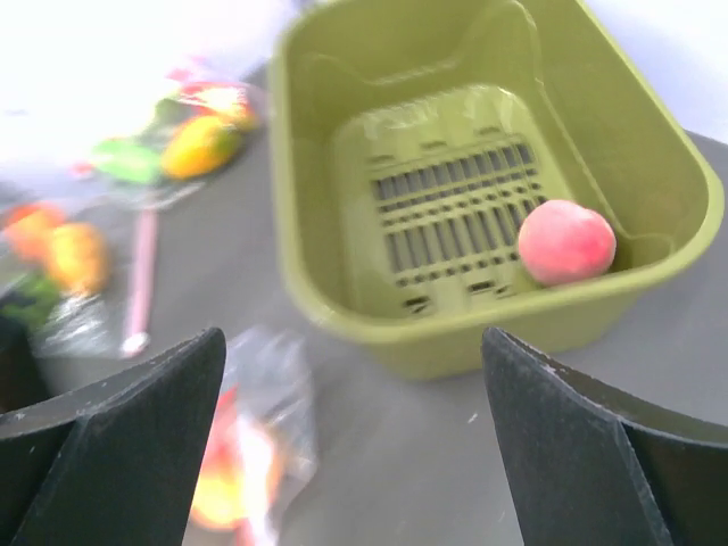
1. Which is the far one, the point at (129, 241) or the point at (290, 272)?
The point at (129, 241).
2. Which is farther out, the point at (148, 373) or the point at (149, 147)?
The point at (149, 147).
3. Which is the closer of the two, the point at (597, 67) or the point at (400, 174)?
The point at (597, 67).
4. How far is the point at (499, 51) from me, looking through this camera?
About 50.1 cm.
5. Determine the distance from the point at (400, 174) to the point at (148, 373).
About 44.6 cm.
